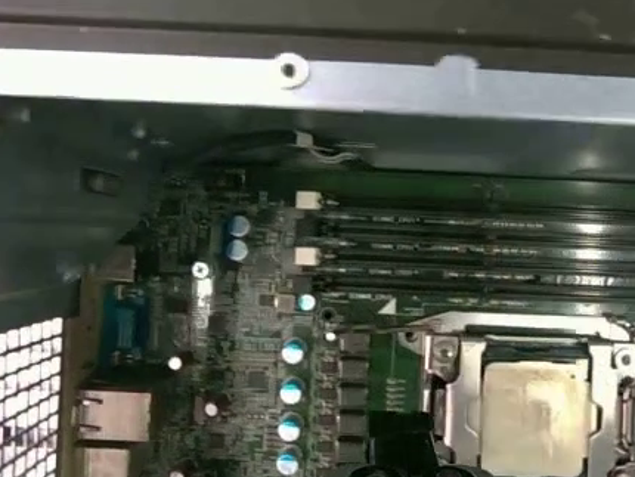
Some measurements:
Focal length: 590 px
Q: need distance the chip at (538, 414) to the cover at (626, 374)
Measure in cm.
A: 3.8
Q: Is the case wall at (364, 86) less than 10 cm from the camera?
A: Yes.
Q: Guess how far the point at (191, 214) is from the lens. Measure in cm.
A: 23.1
Q: Estimate the distance from the camera to the cover at (626, 374). Measure in cm.
A: 21.6
